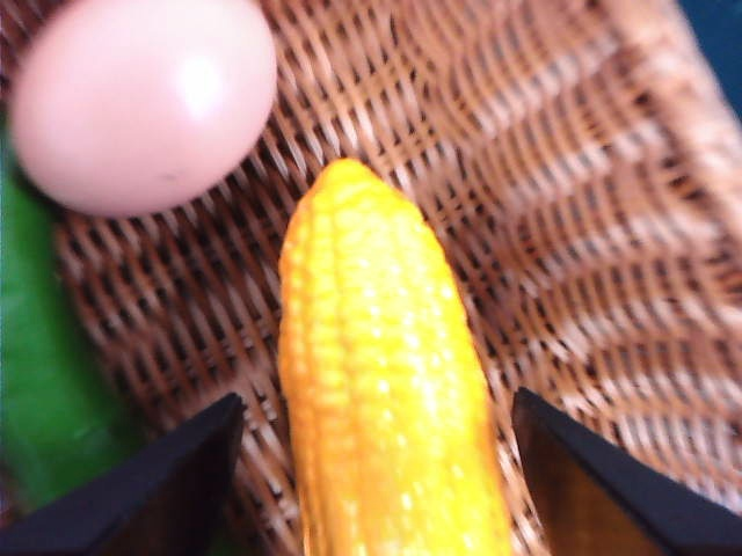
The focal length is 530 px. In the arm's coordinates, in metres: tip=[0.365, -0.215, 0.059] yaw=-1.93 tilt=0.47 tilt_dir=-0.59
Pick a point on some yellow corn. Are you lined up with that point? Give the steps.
Yellow corn: at (383, 383)
Where the gripper would land: (384, 405)
Error right in the picture ~ -0.003 m
Error up in the picture ~ 0.007 m
Picture right, in the arm's axes = (cos(yaw), sin(yaw)) = (cos(-1.93), sin(-1.93)) = (-0.352, -0.936)
Picture up, in the arm's axes = (-sin(yaw), cos(yaw)) = (0.936, -0.352)
Move = error right * picture right + error up * picture up = -0.003 * (-0.352, -0.936) + 0.007 * (0.936, -0.352) = (0.008, 0.000) m
Goal = tip + move = (0.365, -0.215) + (0.008, 0.000) = (0.373, -0.215) m
Length of the move = sqrt(0.008**2 + 0.000**2) = 0.008 m
Lined up (within 0.02 m)? 0.008 < 0.02, so yes
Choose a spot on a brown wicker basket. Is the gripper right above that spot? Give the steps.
Brown wicker basket: at (580, 209)
Where the gripper would land: (384, 405)
Error right in the picture ~ 0.049 m
Error up in the picture ~ 0.047 m
Picture right, in the arm's axes = (cos(yaw), sin(yaw)) = (cos(-1.93), sin(-1.93)) = (-0.352, -0.936)
Picture up, in the arm's axes = (-sin(yaw), cos(yaw)) = (0.936, -0.352)
Move = error right * picture right + error up * picture up = 0.049 * (-0.352, -0.936) + 0.047 * (0.936, -0.352) = (0.027, -0.062) m
Goal = tip + move = (0.365, -0.215) + (0.027, -0.062) = (0.392, -0.277) m
Length of the move = sqrt(0.027**2 + (-0.062)**2) = 0.068 m
Lined up (within 0.02 m)? 0.068 >= 0.02, so no
